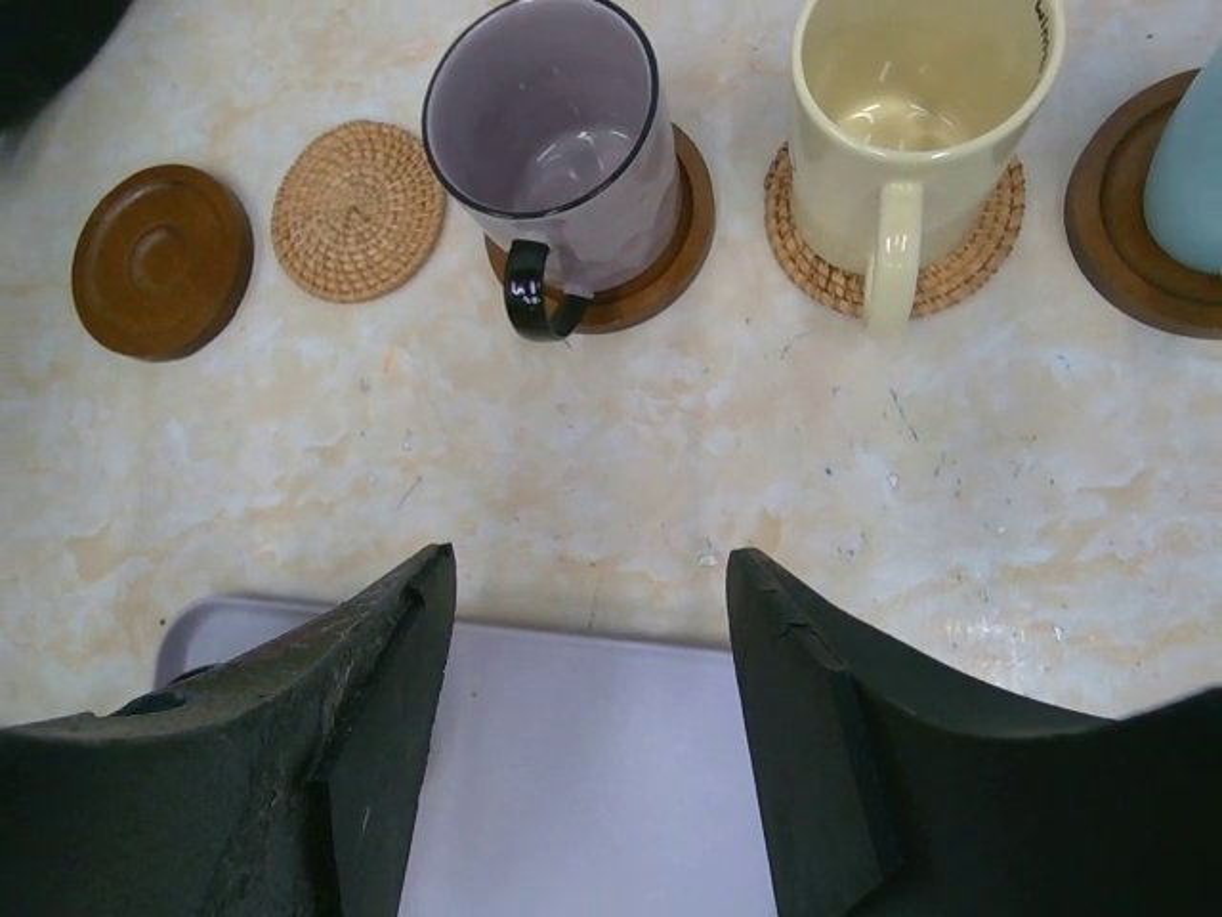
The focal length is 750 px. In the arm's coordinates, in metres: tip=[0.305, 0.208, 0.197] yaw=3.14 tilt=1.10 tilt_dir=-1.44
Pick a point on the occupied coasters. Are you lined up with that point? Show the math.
Occupied coasters: at (678, 239)
Where the gripper would land if lowered vertically: (701, 597)
Gap right in the picture ≈ -0.003 m
Gap up in the picture ≈ 0.157 m
Picture right, in the arm's axes = (cos(yaw), sin(yaw)) = (cos(3.14), sin(3.14)) = (-1.000, 0.002)
Picture up, in the arm's axes = (-sin(yaw), cos(yaw)) = (-0.002, -1.000)
Move = gap right * picture right + gap up * picture up = -0.003 * (-1.000, 0.002) + 0.157 * (-0.002, -1.000) = (0.003, -0.157) m
Goal = tip + move = (0.305, 0.208) + (0.003, -0.157) = (0.308, 0.051) m
Length of the move = sqrt(0.003^2 + (-0.157)^2) = 0.157 m
Lined up (within 0.02 m)? 0.157 >= 0.02, so no
